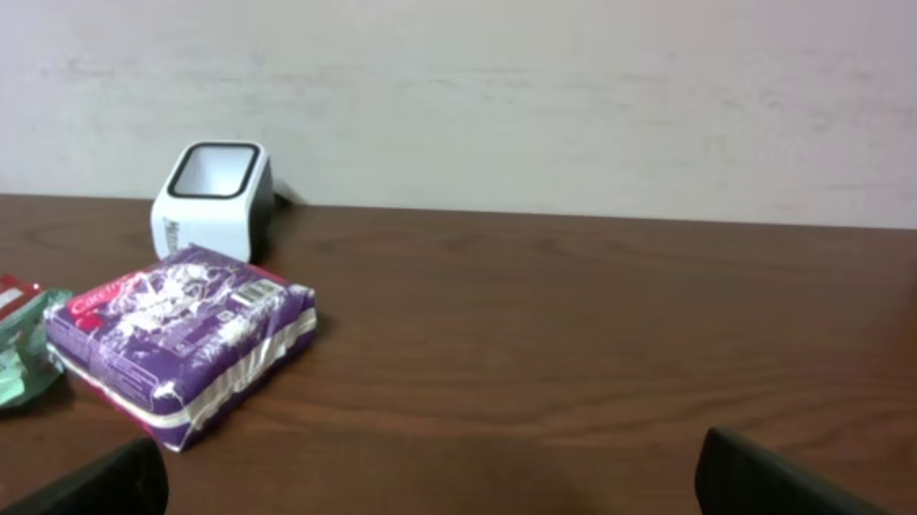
Sideways adjustment for the teal packet located at <0, 374>?
A. 24 cm to the left
B. 24 cm to the right
A

For alignment with the barcode located at <258, 290>, what lateral step should the arm take?
A. 11 cm to the left
B. 11 cm to the right
A

Measured only along the gripper's pointing direction, how far away from the fingertips is the teal packet located at <0, 374>?
A. 2 cm
B. 9 cm
C. 4 cm
D. 18 cm
D

What is the forward (approach-axis) distance from the jaw tips to the barcode located at <258, 290>?
A. 36 cm
B. 24 cm
B

